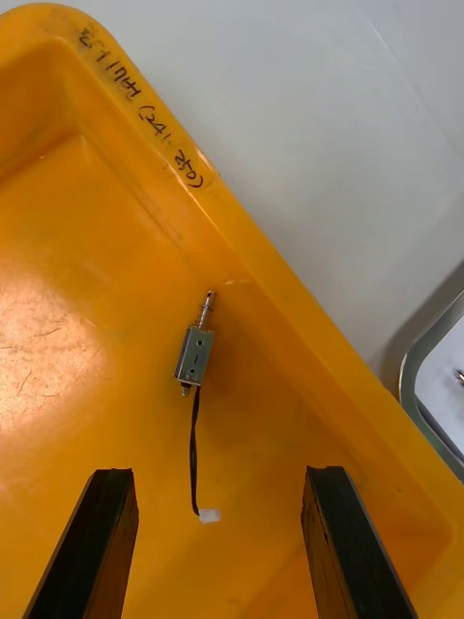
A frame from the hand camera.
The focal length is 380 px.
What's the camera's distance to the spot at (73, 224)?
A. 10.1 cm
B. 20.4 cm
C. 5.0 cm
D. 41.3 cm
B
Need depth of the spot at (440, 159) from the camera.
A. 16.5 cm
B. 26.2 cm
B
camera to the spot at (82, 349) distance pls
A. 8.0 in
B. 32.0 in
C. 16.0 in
A
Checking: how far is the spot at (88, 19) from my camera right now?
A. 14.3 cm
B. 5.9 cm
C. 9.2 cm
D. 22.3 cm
A
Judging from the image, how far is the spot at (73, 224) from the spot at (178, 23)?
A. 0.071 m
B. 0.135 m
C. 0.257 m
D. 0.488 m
B
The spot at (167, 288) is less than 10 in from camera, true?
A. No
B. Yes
B
